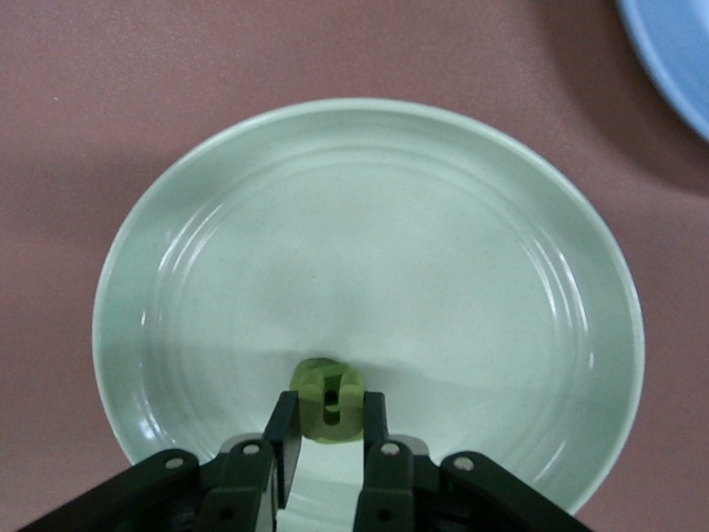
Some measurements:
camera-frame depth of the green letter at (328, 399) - 0.165 meters
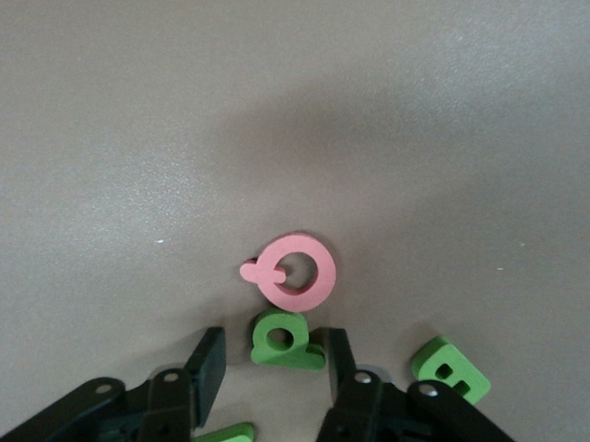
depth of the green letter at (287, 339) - 0.159 meters
